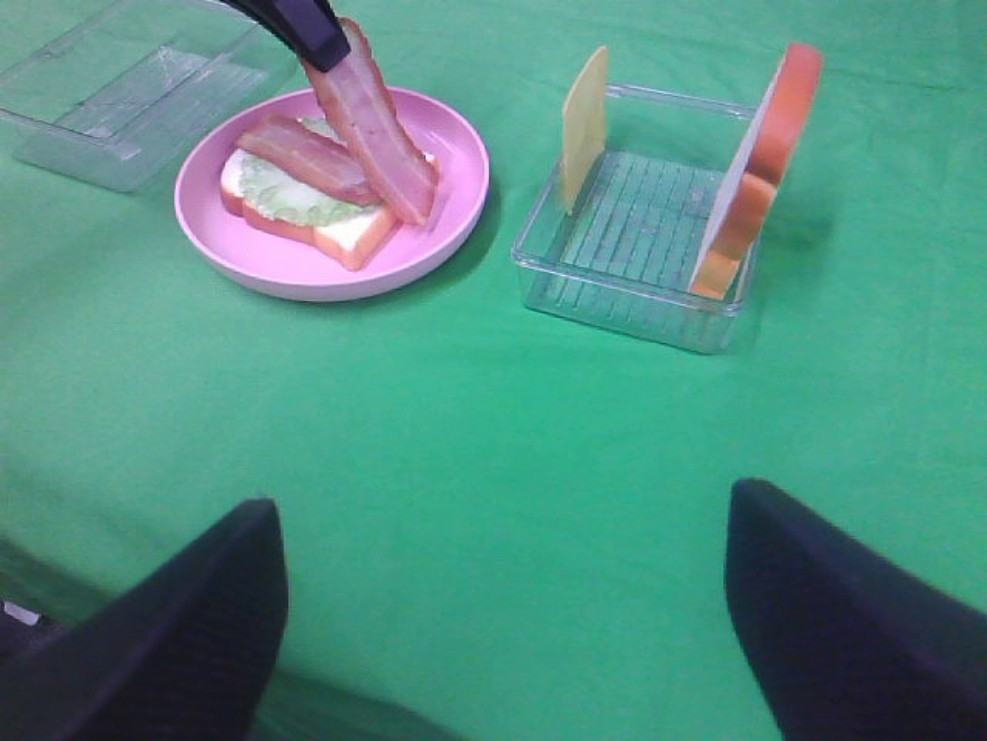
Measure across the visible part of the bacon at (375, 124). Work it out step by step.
Physical size ≈ 3.5 cm
Edge pixels: (343, 141), (395, 114)
Size in the image = sqrt((395 - 343)^2 + (141 - 114)^2) = 59 px
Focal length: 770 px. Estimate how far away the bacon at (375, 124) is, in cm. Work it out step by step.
Depth = focal length * physical size / size in the image = 770 * 3.5 / 59 = 45.7 cm
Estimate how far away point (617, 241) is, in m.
0.516
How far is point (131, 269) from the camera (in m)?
0.504
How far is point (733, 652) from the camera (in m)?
0.343
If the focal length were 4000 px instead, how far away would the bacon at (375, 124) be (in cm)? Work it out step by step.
Depth = focal length * physical size / size in the image = 4000 * 3.5 / 59 = 237.3 cm
